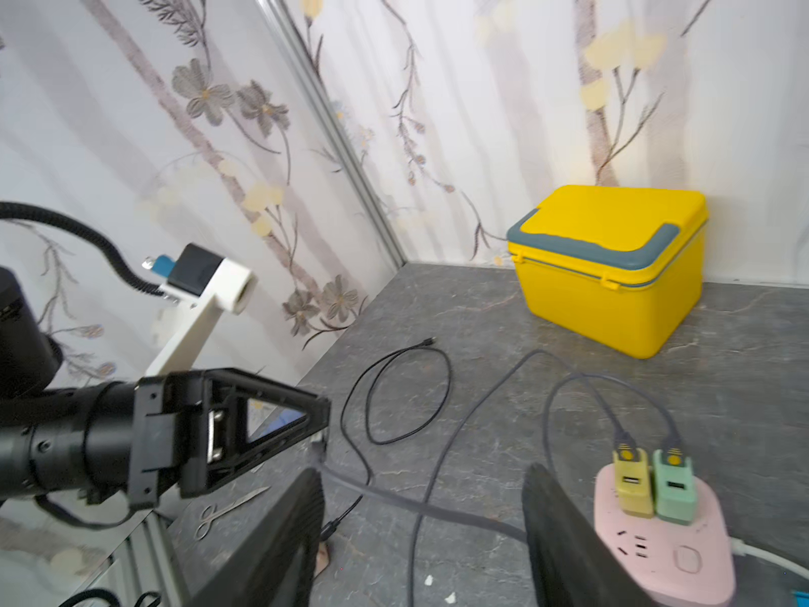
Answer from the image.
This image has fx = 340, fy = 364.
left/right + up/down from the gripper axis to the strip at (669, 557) 21.0 cm right, 22.2 cm down.
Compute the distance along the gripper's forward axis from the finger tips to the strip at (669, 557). 10.2 cm.
